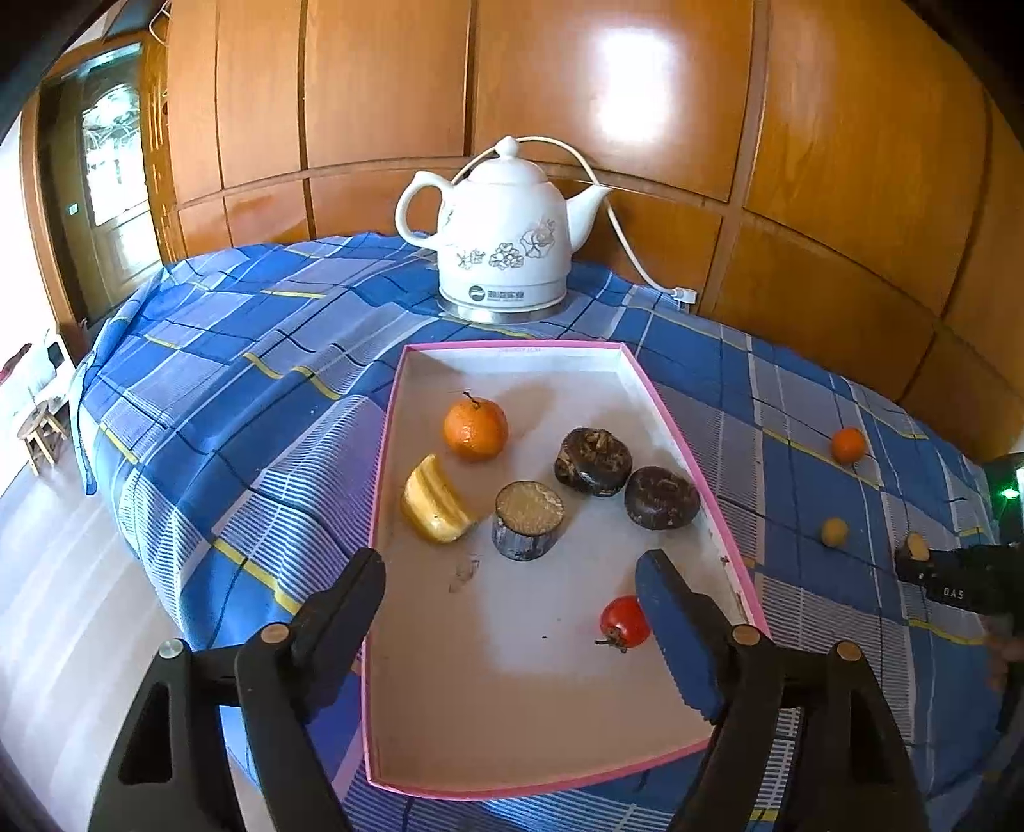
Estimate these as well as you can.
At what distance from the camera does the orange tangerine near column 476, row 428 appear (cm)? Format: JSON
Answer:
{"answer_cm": 23.6}
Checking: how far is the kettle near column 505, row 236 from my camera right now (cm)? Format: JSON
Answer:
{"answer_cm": 33.5}
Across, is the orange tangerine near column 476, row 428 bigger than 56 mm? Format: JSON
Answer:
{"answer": false}
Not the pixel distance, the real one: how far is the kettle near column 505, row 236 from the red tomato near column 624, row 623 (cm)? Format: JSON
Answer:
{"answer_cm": 33.4}
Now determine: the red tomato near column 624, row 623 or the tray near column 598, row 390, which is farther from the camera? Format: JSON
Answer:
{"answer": "tray"}
